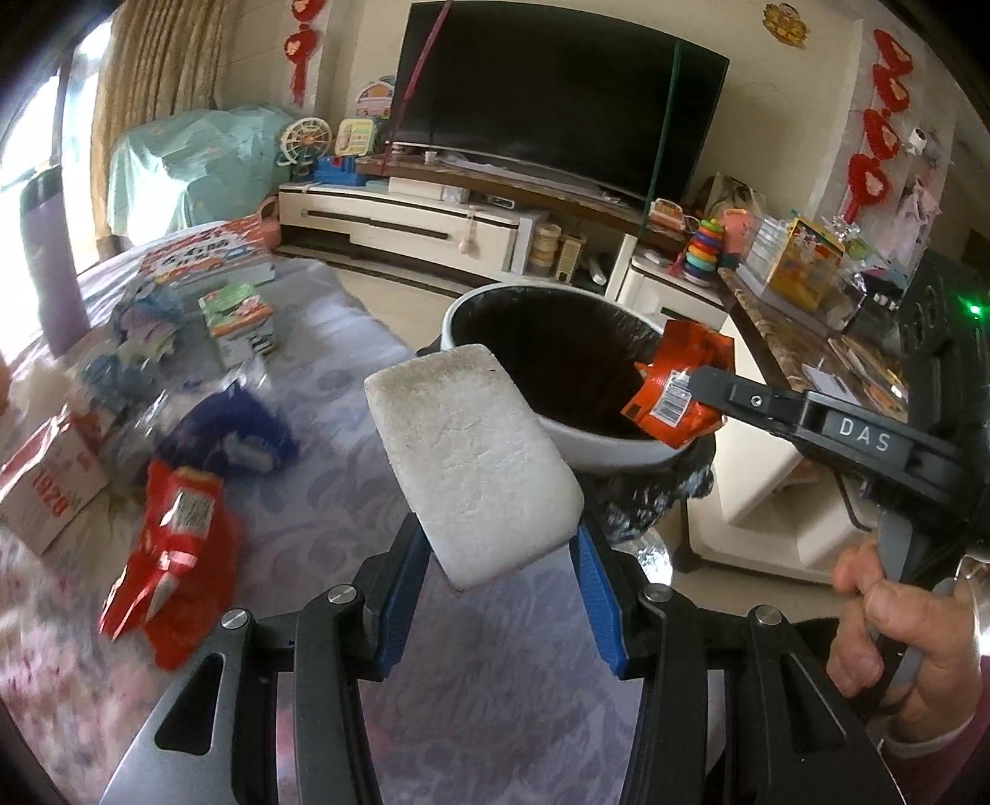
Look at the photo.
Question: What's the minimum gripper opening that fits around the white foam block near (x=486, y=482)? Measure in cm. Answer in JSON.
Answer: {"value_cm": 4.5}

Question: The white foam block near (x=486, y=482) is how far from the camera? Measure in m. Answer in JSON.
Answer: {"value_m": 0.108}

